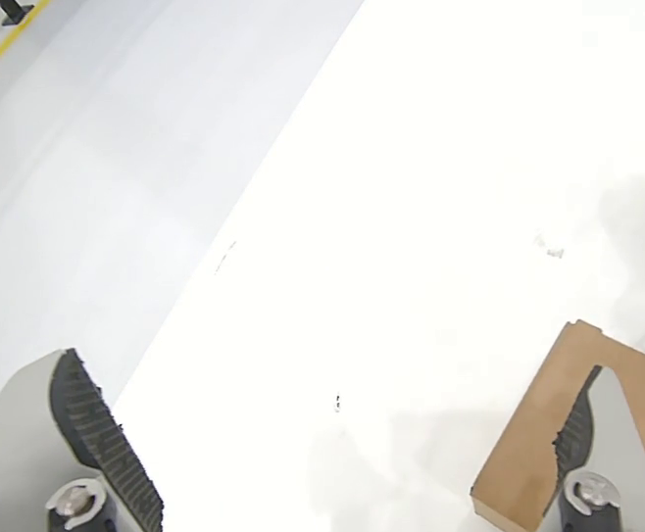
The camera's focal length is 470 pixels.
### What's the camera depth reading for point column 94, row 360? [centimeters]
123.6 cm

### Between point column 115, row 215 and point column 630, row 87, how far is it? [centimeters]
146.4 cm

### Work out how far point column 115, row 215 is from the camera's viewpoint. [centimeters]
152.5 cm

